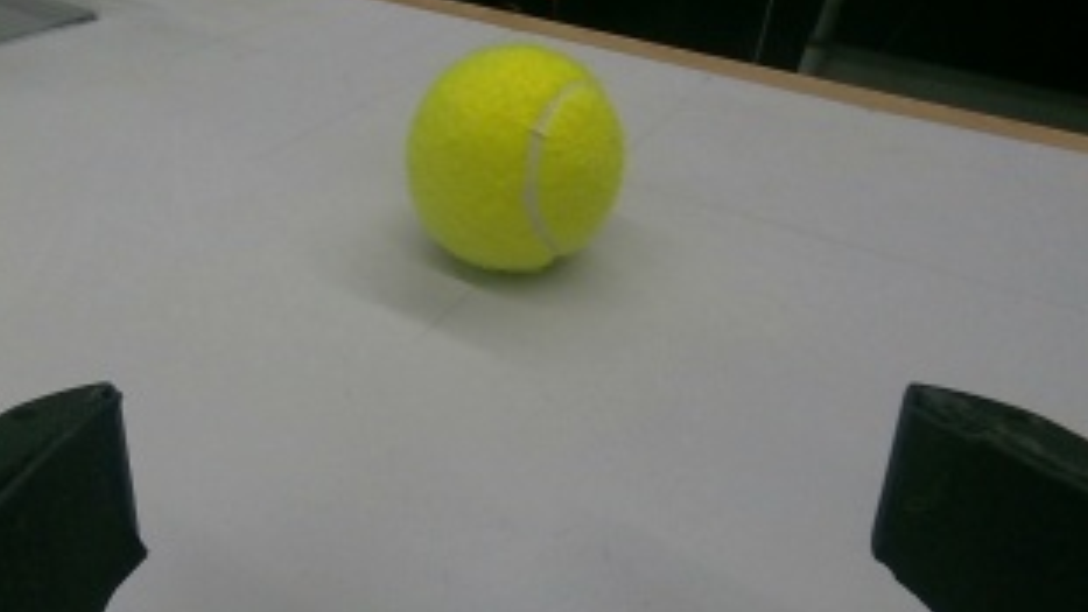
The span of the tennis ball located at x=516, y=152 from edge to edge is 6 centimetres.
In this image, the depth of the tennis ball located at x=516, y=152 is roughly 20 centimetres.
